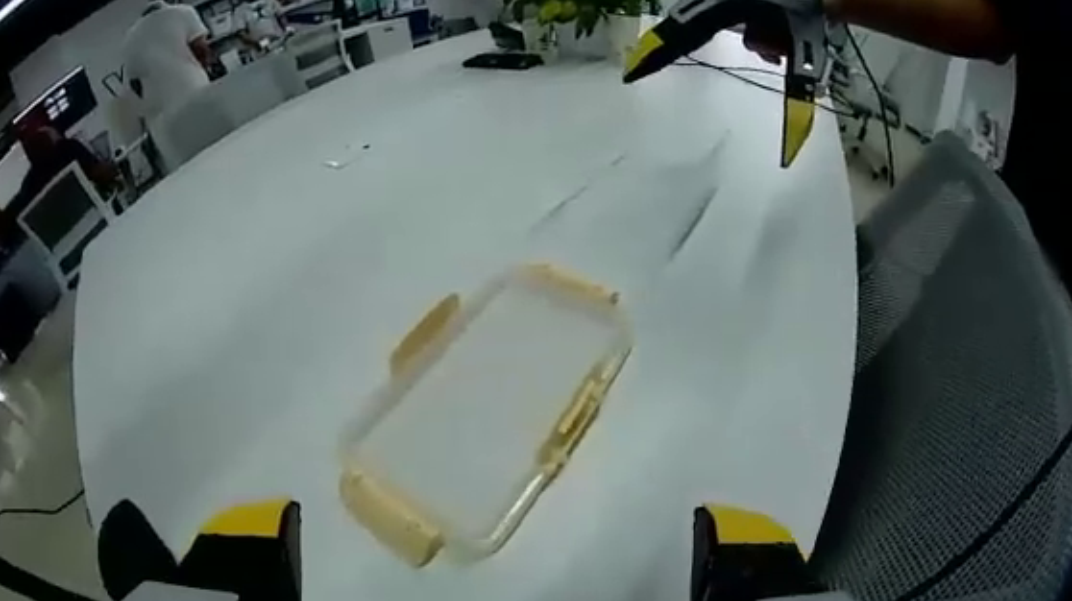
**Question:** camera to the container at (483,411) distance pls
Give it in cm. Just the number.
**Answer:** 22.4

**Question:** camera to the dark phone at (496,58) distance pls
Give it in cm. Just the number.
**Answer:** 74.1

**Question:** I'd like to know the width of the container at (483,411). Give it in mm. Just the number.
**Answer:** 113

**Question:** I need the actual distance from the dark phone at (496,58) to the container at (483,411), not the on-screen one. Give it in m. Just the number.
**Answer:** 0.802

